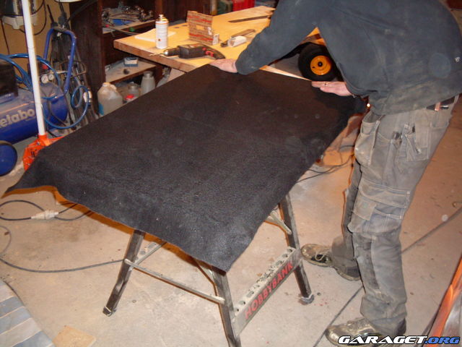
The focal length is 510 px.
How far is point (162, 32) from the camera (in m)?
2.605
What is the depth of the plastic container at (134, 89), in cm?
395.0
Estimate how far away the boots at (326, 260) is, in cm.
236.2
